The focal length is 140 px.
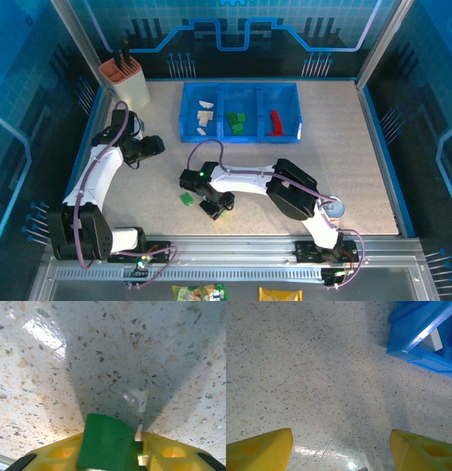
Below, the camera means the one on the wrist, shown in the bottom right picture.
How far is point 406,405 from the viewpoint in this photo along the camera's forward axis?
0.841 feet

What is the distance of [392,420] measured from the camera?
0.250 meters

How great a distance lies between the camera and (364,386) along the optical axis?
23.0 cm

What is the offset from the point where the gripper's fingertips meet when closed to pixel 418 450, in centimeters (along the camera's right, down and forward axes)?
(3.6, -0.4, -3.0)

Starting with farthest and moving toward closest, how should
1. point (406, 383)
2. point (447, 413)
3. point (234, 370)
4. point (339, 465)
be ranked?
1. point (447, 413)
2. point (406, 383)
3. point (339, 465)
4. point (234, 370)

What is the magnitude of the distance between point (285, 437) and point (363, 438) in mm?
181

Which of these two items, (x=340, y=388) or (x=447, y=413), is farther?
(x=447, y=413)

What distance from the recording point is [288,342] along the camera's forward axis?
0.194 metres

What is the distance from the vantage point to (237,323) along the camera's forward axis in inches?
6.93

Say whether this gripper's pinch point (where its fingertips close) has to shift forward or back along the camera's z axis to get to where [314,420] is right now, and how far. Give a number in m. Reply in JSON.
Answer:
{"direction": "forward", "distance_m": 0.119}

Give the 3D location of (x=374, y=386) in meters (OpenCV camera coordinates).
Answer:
(0.061, 0.002, 0.235)

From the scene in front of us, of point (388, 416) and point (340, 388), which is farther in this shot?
point (388, 416)

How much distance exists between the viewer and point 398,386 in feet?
0.814

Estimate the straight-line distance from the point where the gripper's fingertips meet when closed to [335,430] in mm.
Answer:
135

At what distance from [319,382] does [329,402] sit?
0.117 feet

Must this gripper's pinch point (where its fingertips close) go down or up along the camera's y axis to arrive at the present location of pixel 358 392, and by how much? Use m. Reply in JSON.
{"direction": "up", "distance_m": 0.024}

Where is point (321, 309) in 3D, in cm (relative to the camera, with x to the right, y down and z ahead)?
(-2.6, -11.3, 20.3)

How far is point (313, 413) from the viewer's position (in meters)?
0.211

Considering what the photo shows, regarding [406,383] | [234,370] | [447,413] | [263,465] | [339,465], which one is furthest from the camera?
[447,413]

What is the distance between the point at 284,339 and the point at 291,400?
3.44 inches

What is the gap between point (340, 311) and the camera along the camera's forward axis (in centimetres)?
21.1

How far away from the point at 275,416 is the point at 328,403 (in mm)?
79

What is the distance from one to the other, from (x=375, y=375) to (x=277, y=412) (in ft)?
0.541

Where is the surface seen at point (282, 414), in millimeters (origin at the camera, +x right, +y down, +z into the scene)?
(-82, 42, 199)

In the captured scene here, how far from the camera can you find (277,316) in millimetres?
188

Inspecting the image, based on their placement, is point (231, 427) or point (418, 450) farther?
point (231, 427)

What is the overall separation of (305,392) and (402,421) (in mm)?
184
